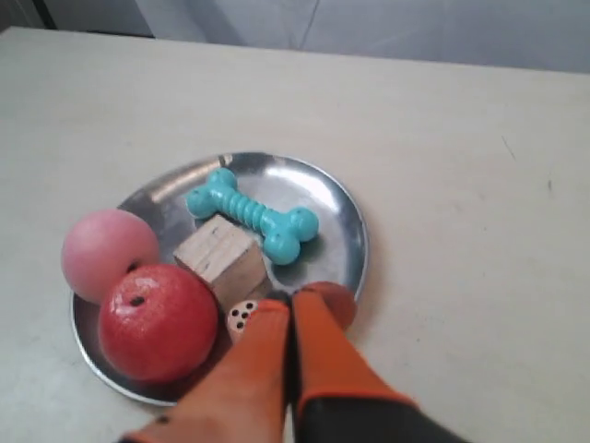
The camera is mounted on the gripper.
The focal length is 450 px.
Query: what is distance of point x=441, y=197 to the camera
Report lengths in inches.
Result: It's roughly 16.4 in from the lens.
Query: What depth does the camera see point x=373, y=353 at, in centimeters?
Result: Somewhere near 32.9 cm.
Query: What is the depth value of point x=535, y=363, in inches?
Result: That's 12.0 in.
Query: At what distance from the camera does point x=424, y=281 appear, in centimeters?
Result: Roughly 36.2 cm.
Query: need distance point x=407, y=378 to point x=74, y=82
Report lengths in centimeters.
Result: Looks like 66.3 cm.
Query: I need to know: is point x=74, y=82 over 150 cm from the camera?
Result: Nope
